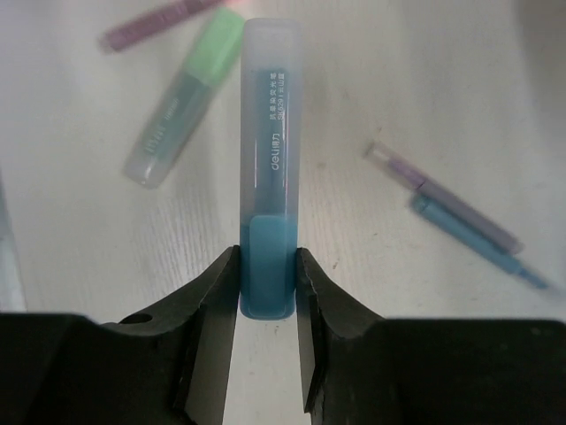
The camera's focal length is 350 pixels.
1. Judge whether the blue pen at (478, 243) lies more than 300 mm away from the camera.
No
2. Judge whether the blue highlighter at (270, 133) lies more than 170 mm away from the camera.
No
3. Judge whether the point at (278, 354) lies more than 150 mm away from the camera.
Yes
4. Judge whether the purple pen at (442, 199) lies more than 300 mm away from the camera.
No
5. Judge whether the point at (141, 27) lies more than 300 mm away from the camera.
No
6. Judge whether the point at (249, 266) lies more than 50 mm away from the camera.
Yes
